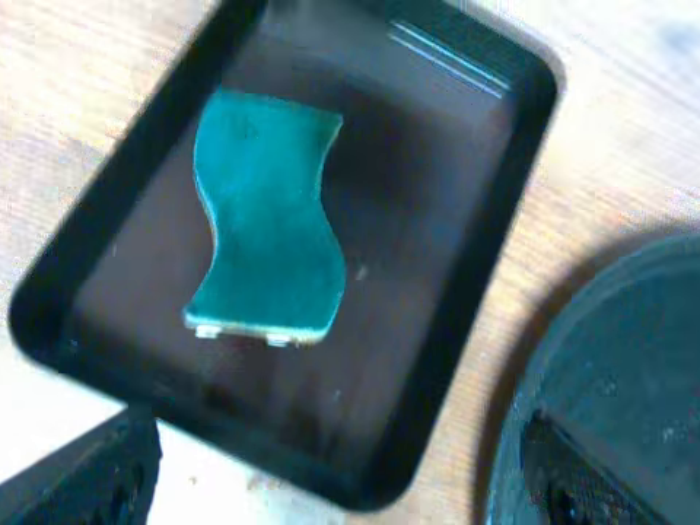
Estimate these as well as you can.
**Estimate how far from the lens the spot at x=101, y=158 is. Answer in cm.**
25.1 centimetres

**How far is the spot at x=158, y=37 from me, looking through this camera (cm)?**
27.3 centimetres

**Tell me the distance from the viewpoint to the green sponge at pixel x=266, y=212. Answer in cm.**
23.1 centimetres

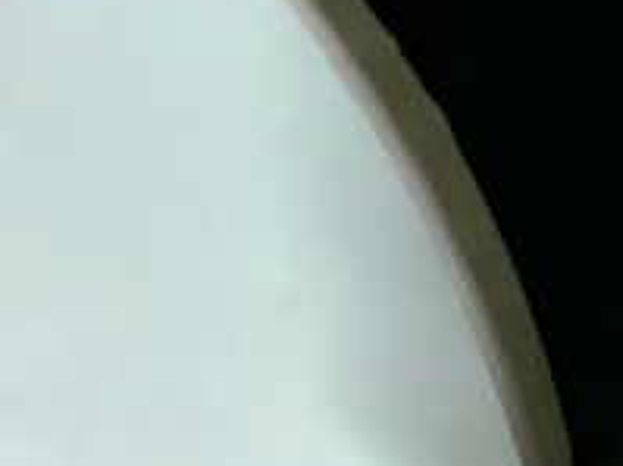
**Estimate how far from the lens the spot at x=430, y=433 is. Answer in cm.**
10.7 centimetres

**How far is the spot at x=14, y=73 from me, looking through this camera (cm)?**
13.1 centimetres

**Tell me the distance from the viewpoint to the spot at x=308, y=320. Answer in cm.**
11.4 centimetres

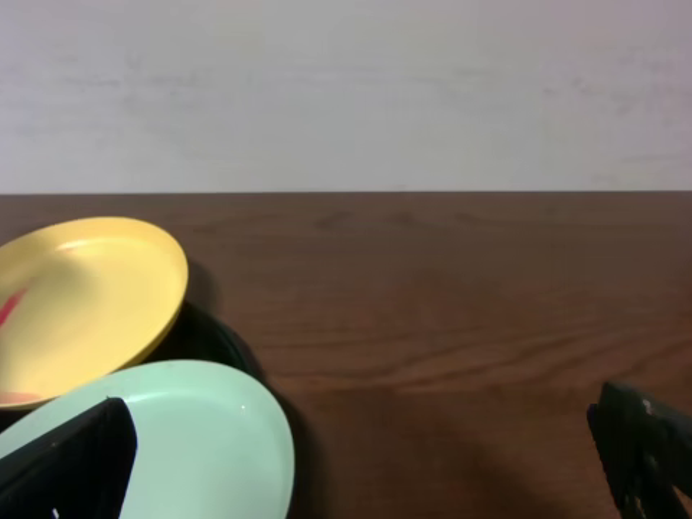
**Estimate how far from the lens the yellow plate at pixel x=54, y=309 is. Answer in cm.**
36.1 centimetres

**How far is the spot at x=366, y=335 from me, looking through this camera (cm)?**
38.6 centimetres

**Tell me the distance from the viewpoint to the spot at x=137, y=75. Answer in cm.**
53.3 centimetres

